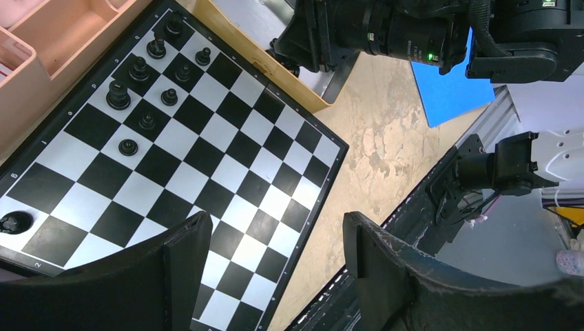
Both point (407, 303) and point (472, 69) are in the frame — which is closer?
point (407, 303)

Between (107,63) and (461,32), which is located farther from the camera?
(107,63)

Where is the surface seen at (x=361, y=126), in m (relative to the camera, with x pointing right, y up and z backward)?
(0.098, 0.063, -0.448)

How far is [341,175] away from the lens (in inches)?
16.52

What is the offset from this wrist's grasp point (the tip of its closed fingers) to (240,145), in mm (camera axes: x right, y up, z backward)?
(-54, 50, -180)

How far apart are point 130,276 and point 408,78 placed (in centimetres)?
53.3

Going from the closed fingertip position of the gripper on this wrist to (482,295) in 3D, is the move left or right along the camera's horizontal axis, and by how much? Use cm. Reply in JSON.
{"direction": "right", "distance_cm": 3.6}

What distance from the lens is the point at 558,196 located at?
0.705 meters

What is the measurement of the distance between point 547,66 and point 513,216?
0.549 m

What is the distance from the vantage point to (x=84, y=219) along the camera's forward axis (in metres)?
0.250

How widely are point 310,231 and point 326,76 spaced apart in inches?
8.44

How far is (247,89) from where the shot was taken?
1.114 ft

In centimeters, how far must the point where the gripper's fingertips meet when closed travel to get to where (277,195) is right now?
19.9

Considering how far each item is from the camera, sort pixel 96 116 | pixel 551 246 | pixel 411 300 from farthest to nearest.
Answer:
1. pixel 551 246
2. pixel 96 116
3. pixel 411 300

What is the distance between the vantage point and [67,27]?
0.255 meters

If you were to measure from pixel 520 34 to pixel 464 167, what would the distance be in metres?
0.361

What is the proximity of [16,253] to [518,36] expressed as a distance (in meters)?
0.405

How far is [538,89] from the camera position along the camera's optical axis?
642 mm

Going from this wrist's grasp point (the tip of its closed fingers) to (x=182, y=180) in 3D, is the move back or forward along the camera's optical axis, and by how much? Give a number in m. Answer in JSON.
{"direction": "forward", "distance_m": 0.146}

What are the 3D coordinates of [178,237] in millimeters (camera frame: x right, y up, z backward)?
(-42, -25, -105)

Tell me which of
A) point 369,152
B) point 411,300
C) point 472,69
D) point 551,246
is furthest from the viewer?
point 551,246

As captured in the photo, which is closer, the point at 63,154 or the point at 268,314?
the point at 63,154

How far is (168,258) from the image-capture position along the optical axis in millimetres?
96

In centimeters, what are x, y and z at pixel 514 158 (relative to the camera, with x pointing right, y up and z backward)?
(32.7, 1.5, -44.0)

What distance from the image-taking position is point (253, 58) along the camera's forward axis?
1.094 feet

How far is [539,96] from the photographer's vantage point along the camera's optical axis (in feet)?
2.121

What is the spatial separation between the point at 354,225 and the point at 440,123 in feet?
1.619
